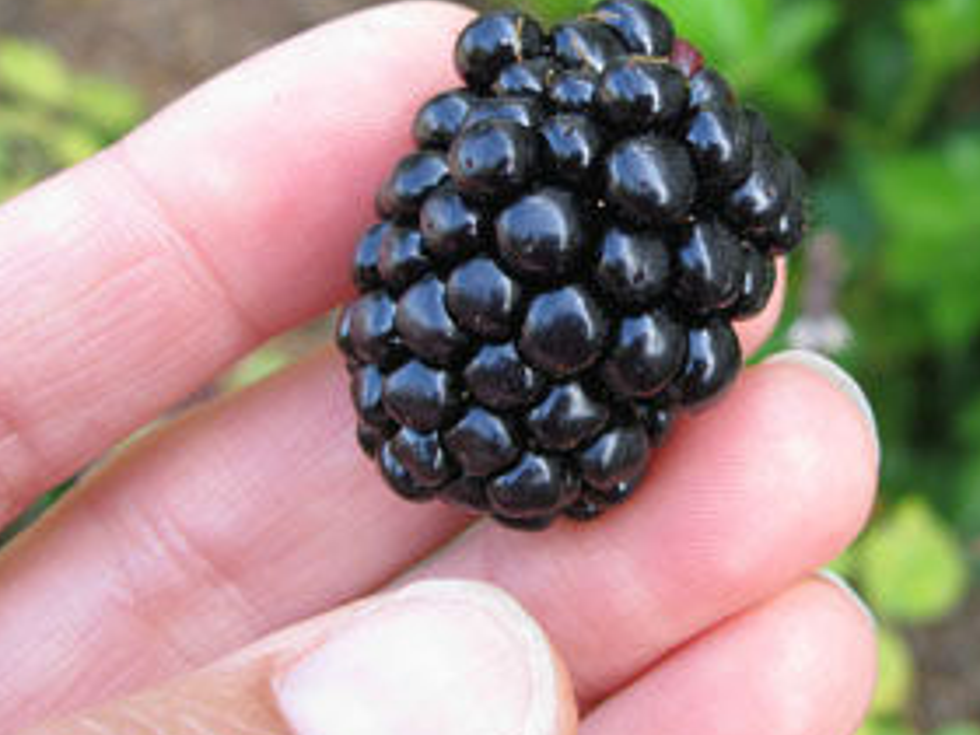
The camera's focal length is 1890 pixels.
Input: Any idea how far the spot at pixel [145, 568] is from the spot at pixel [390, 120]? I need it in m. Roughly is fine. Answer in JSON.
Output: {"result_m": 0.04}
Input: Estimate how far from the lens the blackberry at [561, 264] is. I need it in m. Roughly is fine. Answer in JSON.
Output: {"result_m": 0.11}
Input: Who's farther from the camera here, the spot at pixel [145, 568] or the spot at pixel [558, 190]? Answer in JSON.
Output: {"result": "spot at pixel [145, 568]"}
